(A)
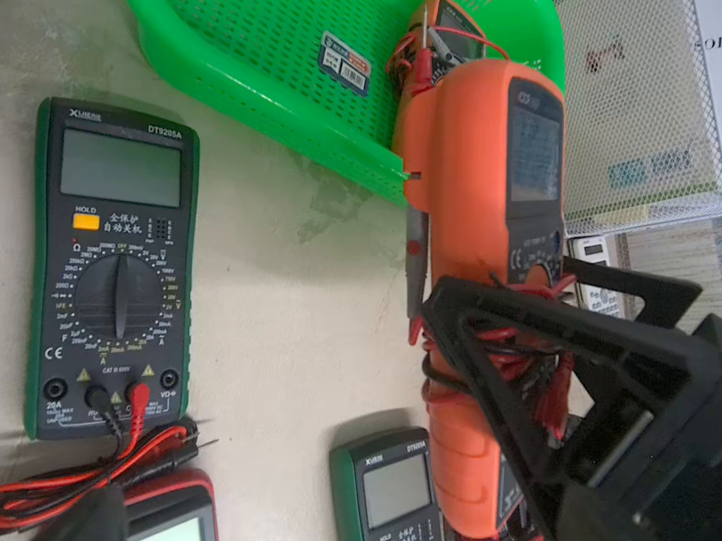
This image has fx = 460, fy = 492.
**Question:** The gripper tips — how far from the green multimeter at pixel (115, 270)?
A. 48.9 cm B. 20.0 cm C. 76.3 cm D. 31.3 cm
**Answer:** B

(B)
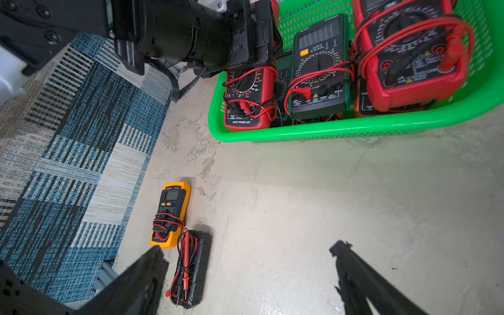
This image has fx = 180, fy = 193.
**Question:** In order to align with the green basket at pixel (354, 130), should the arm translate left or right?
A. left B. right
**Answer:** B

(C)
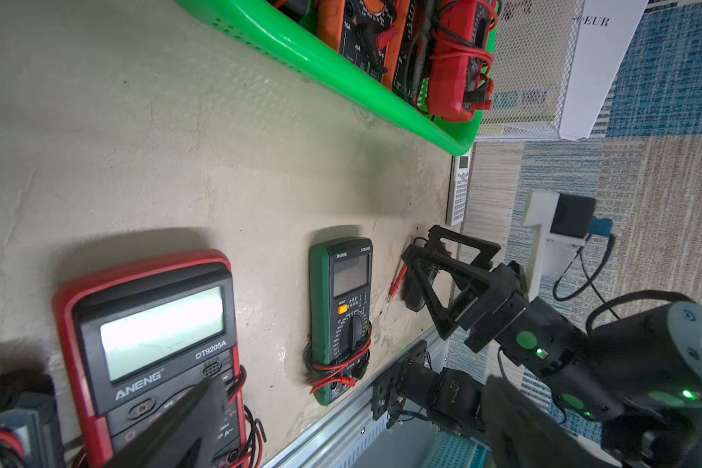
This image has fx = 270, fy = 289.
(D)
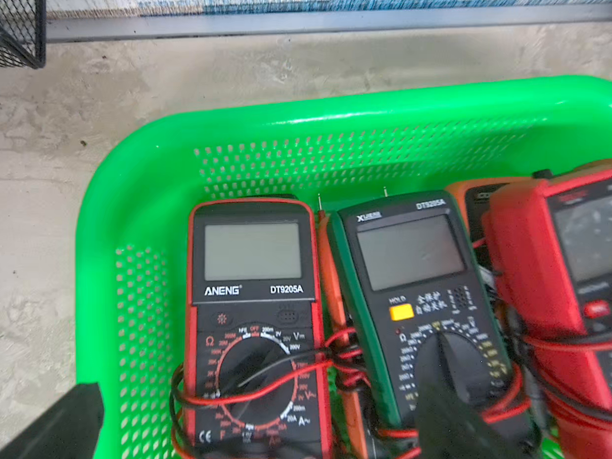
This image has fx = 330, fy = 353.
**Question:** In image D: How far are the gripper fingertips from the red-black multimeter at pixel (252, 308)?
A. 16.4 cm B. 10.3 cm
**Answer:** B

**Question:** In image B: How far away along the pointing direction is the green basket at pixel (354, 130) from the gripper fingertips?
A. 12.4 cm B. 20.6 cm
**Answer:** A

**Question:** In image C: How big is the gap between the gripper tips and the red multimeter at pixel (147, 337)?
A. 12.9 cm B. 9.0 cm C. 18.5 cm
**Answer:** A

